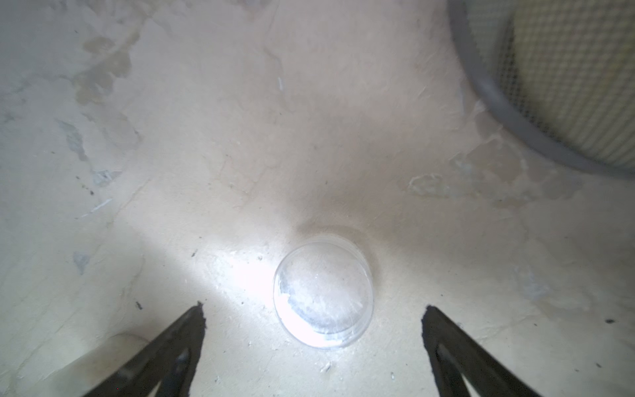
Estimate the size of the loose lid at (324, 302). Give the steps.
True span ≈ 7.3 cm
Endpoints: (317, 236), (329, 348)
Apparent span = √((329 − 317)² + (348 − 236)²) = 113 px
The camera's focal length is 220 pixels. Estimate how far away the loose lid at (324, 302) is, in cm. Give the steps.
Distance = focal length × true span / apparent span = 220 × 7.3 / 113 = 14.2 cm
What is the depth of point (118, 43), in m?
0.172
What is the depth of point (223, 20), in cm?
15.8
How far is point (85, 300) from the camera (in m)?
0.188
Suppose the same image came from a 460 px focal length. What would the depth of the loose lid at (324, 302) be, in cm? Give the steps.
Distance = focal length × true span / apparent span = 460 × 7.3 / 113 = 29.7 cm
